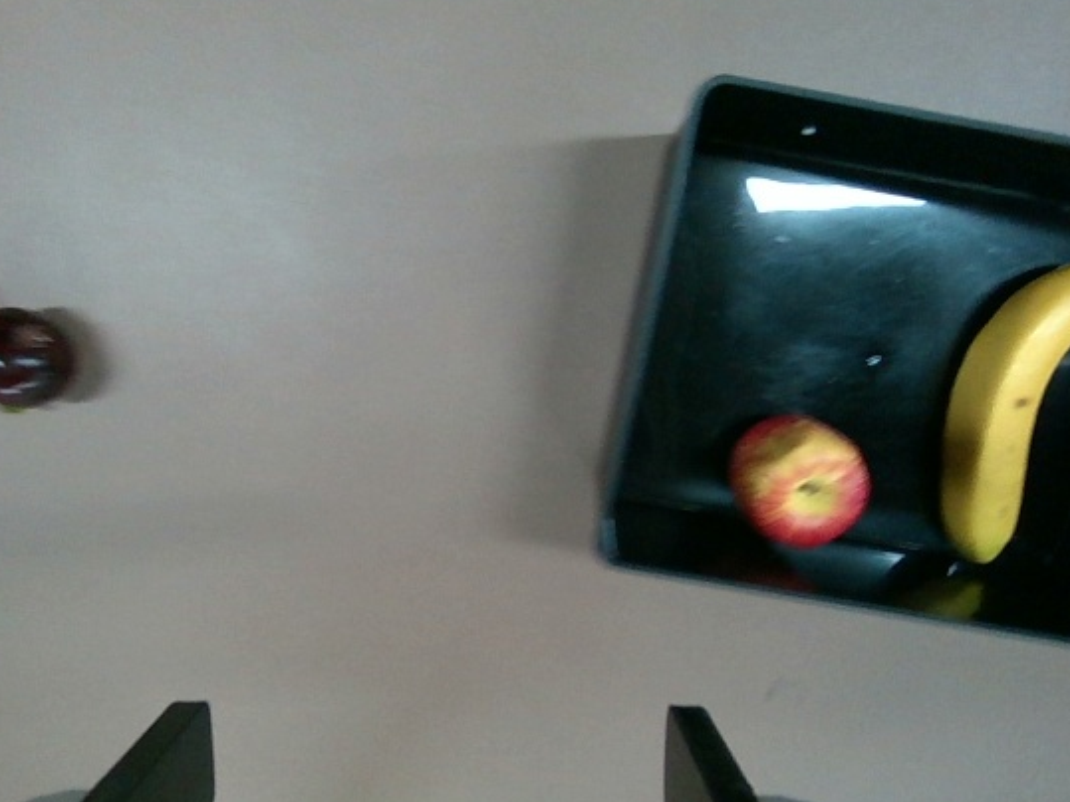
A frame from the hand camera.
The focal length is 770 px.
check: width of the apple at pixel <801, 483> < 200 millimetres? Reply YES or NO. YES
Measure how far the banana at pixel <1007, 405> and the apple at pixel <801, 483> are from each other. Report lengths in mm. 127 millimetres
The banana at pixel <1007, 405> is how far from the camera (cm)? 42.8 centimetres
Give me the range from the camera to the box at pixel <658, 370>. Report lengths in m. 0.475 metres
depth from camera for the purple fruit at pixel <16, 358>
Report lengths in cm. 44.0 centimetres
